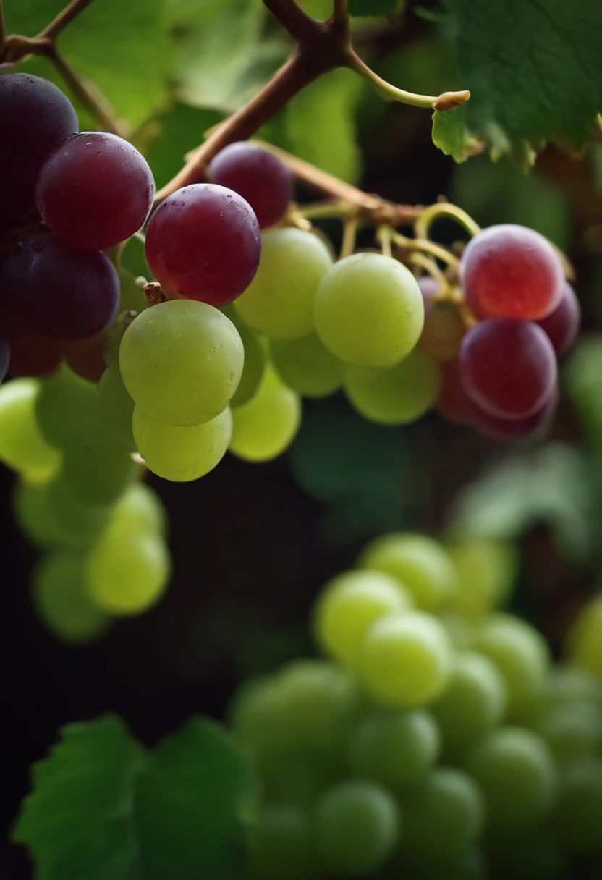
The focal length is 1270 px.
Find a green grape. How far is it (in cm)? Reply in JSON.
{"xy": [181, 362], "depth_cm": 19.6}
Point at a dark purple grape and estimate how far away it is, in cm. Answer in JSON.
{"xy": [95, 190], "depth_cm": 19.6}
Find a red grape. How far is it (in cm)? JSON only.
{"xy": [204, 244], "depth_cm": 19.6}
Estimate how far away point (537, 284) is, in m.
0.228
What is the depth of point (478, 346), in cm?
23.4
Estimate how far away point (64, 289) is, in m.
0.203
